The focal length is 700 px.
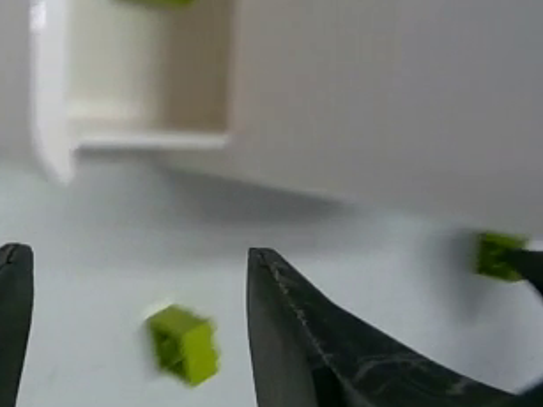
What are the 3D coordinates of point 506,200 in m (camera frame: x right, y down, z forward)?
(0.067, -0.001, 0.213)

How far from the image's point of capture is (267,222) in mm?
424

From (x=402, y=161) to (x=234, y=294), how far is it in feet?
0.66

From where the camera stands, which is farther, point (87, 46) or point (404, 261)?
point (404, 261)

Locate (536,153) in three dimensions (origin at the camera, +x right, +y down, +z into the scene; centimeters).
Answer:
(7.2, -1.4, 20.4)

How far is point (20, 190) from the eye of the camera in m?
0.31

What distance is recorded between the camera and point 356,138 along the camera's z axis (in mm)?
248

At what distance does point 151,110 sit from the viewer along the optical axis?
0.35 m

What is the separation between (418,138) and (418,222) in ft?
1.01

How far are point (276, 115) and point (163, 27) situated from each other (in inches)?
4.31

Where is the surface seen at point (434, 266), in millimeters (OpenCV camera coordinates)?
(121, 47, 556)

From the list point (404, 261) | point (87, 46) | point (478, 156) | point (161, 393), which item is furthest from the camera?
point (404, 261)

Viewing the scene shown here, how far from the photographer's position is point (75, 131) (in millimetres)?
242

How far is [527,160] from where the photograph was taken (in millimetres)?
206

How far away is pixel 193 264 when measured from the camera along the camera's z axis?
389 millimetres

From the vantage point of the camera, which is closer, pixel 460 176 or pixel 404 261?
pixel 460 176

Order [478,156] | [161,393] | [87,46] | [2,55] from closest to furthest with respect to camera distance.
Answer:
[478,156] < [2,55] < [87,46] < [161,393]

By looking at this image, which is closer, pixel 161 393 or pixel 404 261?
pixel 161 393

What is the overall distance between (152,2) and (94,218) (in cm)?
11.2

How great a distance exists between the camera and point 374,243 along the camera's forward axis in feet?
1.64

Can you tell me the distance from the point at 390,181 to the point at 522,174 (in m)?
0.05

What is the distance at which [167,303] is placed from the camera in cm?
38.0
